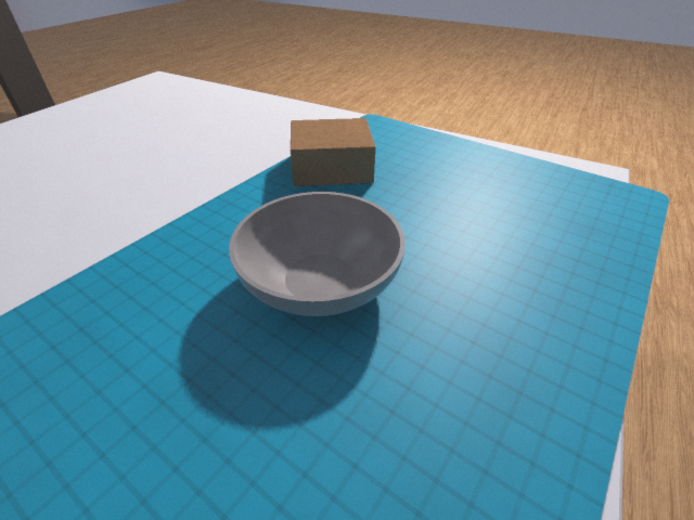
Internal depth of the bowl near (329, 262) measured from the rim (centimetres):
4
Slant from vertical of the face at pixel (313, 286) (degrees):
90
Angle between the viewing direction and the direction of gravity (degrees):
49
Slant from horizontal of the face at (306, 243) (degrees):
32
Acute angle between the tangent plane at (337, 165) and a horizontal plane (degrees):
90
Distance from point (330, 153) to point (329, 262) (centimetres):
13
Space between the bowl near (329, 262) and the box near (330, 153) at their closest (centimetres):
8
